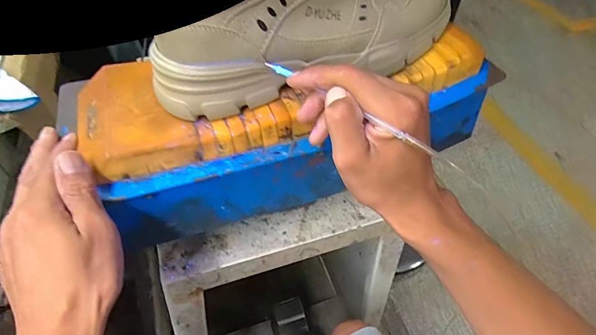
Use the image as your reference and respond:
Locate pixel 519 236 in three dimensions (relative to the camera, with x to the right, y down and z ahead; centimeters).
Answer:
(73.7, 22.8, 123.2)

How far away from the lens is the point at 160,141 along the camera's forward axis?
292 mm

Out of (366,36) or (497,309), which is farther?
(366,36)

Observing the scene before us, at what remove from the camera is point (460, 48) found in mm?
352

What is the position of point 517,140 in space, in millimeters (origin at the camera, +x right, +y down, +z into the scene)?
(884, -109, 1491)

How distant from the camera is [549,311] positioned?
0.26 m

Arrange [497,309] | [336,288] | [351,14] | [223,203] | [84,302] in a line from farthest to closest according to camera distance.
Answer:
[336,288] → [223,203] → [351,14] → [497,309] → [84,302]

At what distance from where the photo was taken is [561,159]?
4.837 ft

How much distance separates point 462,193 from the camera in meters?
1.34

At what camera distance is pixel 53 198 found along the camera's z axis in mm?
253

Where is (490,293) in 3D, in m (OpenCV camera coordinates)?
(0.138, 0.090, 0.266)

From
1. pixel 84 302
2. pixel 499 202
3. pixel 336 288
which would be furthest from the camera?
pixel 499 202

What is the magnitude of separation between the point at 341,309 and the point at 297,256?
25.95 inches

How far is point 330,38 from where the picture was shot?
0.30 metres

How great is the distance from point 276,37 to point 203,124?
0.09 m

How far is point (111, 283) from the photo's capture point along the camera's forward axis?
25.3cm

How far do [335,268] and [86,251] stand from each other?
90.7 cm

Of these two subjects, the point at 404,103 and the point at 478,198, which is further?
the point at 478,198

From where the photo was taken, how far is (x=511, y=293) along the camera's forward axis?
26.1 centimetres

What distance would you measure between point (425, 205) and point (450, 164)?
4.125 ft

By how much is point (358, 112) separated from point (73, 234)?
0.20 metres

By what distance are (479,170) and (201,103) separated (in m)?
1.37
